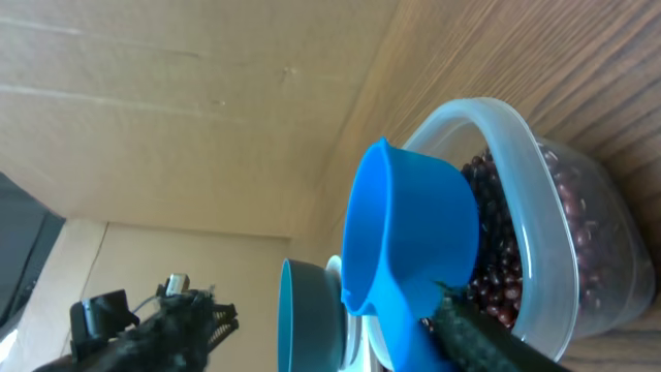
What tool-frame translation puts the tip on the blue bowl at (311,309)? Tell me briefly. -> The move is 2.0 cm left, 20.8 cm down and 20.7 cm forward.
